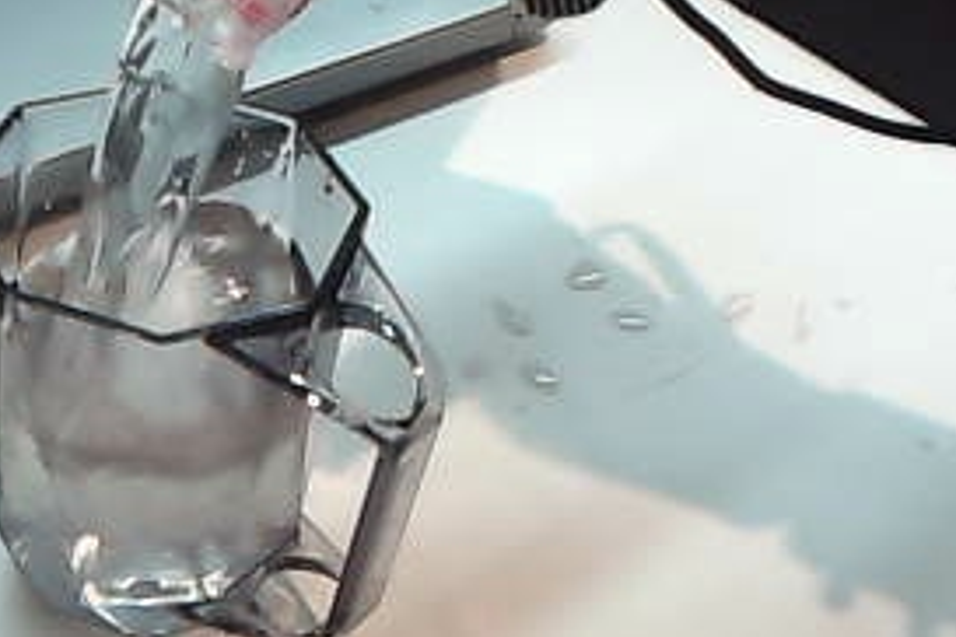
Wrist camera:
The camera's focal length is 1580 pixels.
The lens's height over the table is twenty-nine centimetres.
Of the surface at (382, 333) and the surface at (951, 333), the surface at (951, 333) is lower.
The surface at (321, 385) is nine centimetres above the table.
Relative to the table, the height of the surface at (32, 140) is ten centimetres.
